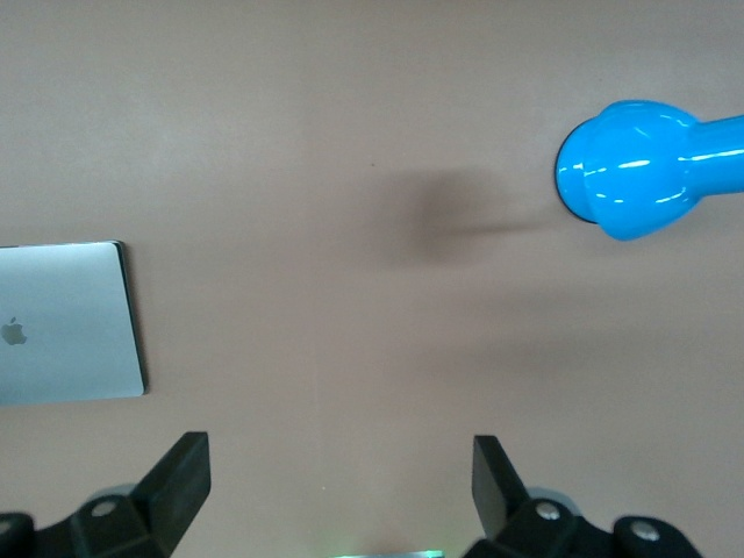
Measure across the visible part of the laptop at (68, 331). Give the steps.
Physical span ≈ 21.0 cm
Opposite edges: (63, 244), (73, 400)
Span in the image = √((73 - 63)² + (400 - 244)²) = 156 px
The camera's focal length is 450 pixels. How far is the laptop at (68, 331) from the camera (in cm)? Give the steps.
Distance = focal length × physical span / span in the image = 450 × 21.0 / 156 = 60.6 cm
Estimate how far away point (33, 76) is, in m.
0.537
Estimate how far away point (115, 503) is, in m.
0.106
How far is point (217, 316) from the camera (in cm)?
60.1
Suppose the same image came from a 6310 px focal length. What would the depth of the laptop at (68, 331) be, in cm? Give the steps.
Distance = focal length × physical span / span in the image = 6310 × 21.0 / 156 = 849.4 cm
